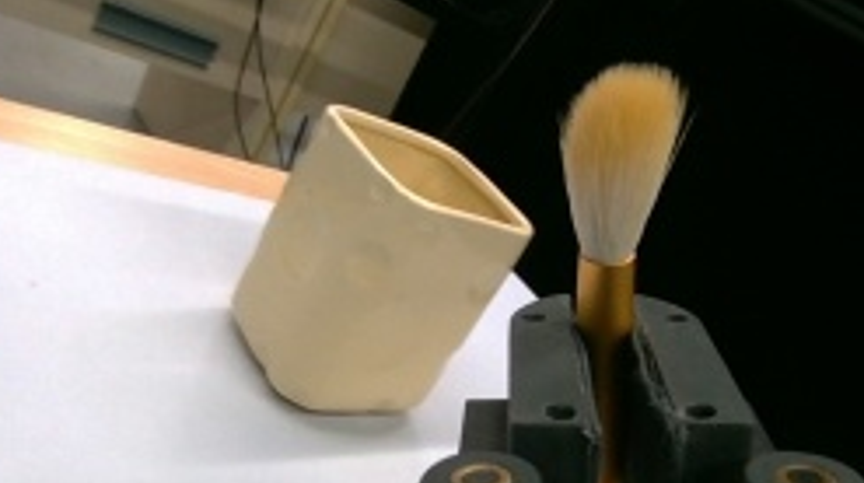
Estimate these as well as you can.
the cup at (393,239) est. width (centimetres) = 9.5
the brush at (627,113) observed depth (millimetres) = 85
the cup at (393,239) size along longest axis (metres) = 0.137
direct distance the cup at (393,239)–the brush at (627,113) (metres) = 0.204
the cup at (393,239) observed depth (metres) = 0.281
